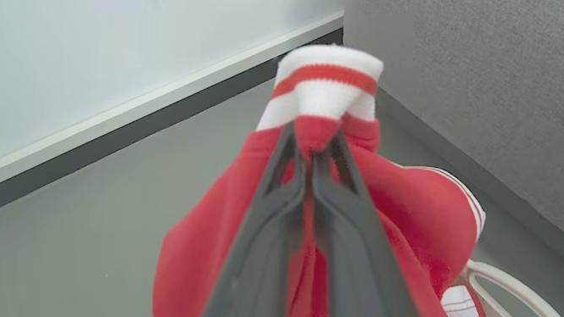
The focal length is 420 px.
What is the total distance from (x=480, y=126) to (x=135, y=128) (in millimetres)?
448

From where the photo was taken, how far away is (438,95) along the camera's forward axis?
431 millimetres

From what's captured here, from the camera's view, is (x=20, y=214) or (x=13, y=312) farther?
(x=20, y=214)

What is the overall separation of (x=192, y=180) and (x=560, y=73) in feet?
1.444

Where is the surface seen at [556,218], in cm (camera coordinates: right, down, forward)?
(26.8, 5.9, 38.4)

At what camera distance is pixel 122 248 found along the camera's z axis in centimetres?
50.8

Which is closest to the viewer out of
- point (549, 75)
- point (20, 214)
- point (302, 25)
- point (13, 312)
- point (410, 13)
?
point (549, 75)

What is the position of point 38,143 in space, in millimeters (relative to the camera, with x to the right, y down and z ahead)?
(-299, -19, 515)

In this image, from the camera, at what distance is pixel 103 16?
45.7 cm

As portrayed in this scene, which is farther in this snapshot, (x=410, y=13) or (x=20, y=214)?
(x=20, y=214)

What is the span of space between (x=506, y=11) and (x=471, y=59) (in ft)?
0.185

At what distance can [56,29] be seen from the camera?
438mm

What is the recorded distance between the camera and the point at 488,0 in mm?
343

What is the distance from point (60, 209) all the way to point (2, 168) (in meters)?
0.085

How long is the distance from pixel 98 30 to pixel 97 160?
0.196 metres

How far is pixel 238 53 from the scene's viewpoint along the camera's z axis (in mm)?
604

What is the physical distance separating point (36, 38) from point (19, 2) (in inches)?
1.67

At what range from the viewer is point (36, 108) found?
48.6cm

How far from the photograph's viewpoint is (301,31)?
2.104ft

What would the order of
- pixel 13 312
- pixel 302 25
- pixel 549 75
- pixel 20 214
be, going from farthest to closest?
pixel 302 25 → pixel 20 214 → pixel 13 312 → pixel 549 75

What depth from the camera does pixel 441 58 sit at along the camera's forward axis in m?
0.407

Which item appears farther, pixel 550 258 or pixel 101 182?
pixel 101 182

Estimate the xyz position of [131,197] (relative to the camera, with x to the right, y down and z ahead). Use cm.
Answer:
(-19.6, 4.9, 55.1)
